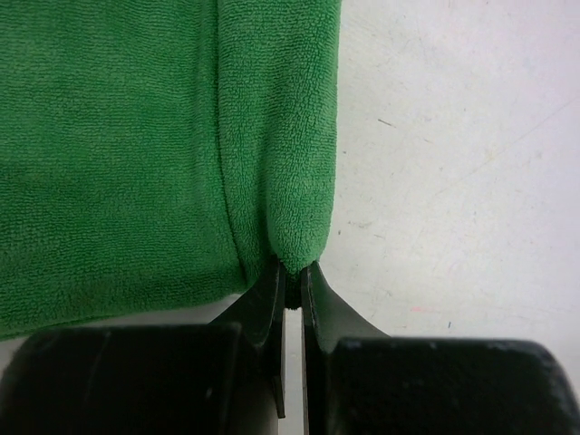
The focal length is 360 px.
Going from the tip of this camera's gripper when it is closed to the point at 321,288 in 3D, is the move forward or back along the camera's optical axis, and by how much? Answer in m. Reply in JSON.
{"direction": "back", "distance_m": 0.042}

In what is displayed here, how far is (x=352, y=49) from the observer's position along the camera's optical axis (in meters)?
0.187

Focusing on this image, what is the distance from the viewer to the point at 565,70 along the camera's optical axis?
274 millimetres

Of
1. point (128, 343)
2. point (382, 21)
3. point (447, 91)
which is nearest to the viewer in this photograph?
point (128, 343)

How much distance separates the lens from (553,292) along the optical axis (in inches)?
11.87

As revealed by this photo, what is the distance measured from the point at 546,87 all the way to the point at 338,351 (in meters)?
0.313

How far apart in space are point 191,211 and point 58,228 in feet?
0.157

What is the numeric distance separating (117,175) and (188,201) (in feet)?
0.093

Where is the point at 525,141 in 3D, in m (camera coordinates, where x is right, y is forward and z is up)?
(0.169, 0.261, 0.060)

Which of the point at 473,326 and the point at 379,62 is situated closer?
the point at 379,62

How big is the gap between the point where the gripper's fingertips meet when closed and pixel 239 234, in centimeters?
2.6

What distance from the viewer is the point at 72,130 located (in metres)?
0.130

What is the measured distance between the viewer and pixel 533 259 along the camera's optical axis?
283mm

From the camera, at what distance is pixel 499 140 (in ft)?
0.814

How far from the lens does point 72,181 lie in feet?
0.427

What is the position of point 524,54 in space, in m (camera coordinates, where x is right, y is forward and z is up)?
(0.161, 0.250, 0.120)

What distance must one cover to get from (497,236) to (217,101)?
0.220 metres

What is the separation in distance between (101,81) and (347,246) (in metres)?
0.138

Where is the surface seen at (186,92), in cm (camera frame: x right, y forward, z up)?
(-4.6, 14.7, 5.4)

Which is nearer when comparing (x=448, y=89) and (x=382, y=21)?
(x=382, y=21)

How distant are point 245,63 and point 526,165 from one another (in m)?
0.229

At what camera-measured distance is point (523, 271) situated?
0.912 ft

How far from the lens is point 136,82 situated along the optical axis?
0.138 metres

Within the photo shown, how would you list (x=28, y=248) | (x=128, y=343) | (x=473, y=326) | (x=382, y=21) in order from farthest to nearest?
(x=473, y=326) > (x=382, y=21) > (x=28, y=248) > (x=128, y=343)

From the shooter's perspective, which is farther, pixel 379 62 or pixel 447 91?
pixel 447 91

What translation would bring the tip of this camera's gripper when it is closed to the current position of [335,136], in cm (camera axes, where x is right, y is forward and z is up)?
(1.8, 0.4, 5.5)

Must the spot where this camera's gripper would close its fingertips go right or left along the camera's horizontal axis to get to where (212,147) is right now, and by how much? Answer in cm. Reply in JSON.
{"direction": "left", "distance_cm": 3.4}
